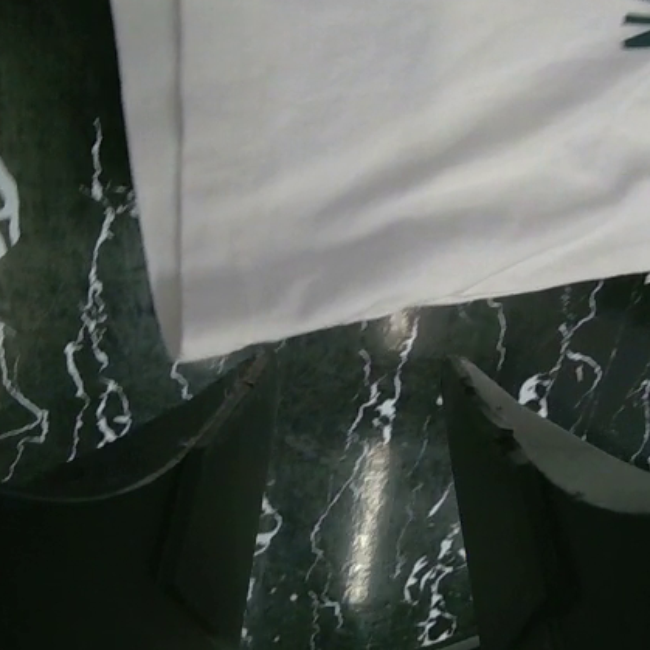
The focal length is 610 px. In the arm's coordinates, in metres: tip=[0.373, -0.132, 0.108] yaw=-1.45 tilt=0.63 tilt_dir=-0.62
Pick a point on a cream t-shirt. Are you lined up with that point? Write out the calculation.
Cream t-shirt: pixel (458, 117)
Going straight down, the gripper lands at: (254, 254)
Gap right in the image ≈ 0.083 m
Gap up in the image ≈ 0.045 m
Image right, in the arm's axes = (cos(yaw), sin(yaw)) = (cos(-1.45), sin(-1.45)) = (0.121, -0.993)
Image up, in the arm's axes = (-sin(yaw), cos(yaw)) = (0.993, 0.121)
Move = gap right × image right + gap up × image up = 0.083 × (0.121, -0.993) + 0.045 × (0.993, 0.121) = (0.055, -0.077) m
Goal = tip + move = (0.373, -0.132) + (0.055, -0.077) = (0.428, -0.209) m
Length of the move = √(0.055² + (-0.077)²) = 0.095 m
Lined up (within 0.02 m)? 0.095 ≥ 0.02, so no
